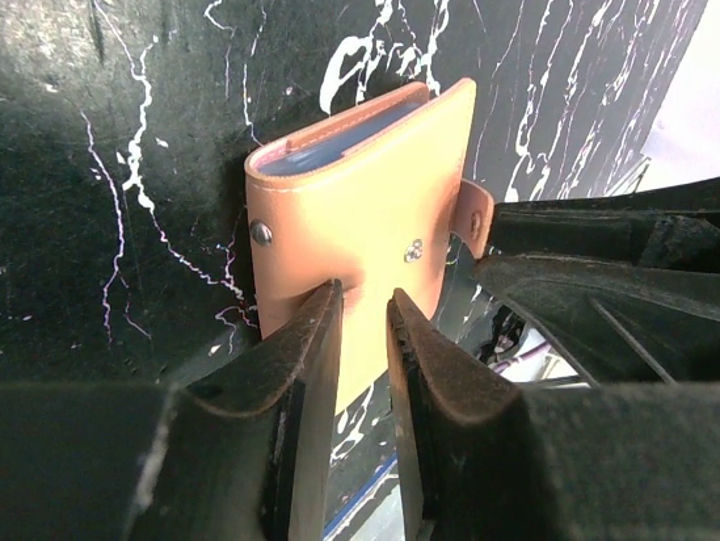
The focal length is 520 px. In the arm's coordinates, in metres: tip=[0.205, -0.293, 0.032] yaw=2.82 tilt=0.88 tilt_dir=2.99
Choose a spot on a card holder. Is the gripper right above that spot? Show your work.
Card holder: pixel (357, 198)
Going straight down, the gripper lands at: (354, 290)
Gap right in the image ≈ 0.000 m
Gap up in the image ≈ 0.035 m
Image right, in the arm's axes = (cos(yaw), sin(yaw)) = (cos(2.82), sin(2.82)) = (-0.949, 0.316)
Image up, in the arm's axes = (-sin(yaw), cos(yaw)) = (-0.316, -0.949)
Move = gap right · image right + gap up · image up = 0.000 · (-0.949, 0.316) + 0.035 · (-0.316, -0.949) = (-0.011, -0.033) m
Target = tip + move = (0.205, -0.293) + (-0.011, -0.033) = (0.194, -0.326) m
Length of the move = √((-0.011)² + (-0.033)²) = 0.035 m
Lined up (within 0.02 m)? 0.035 ≥ 0.02, so no
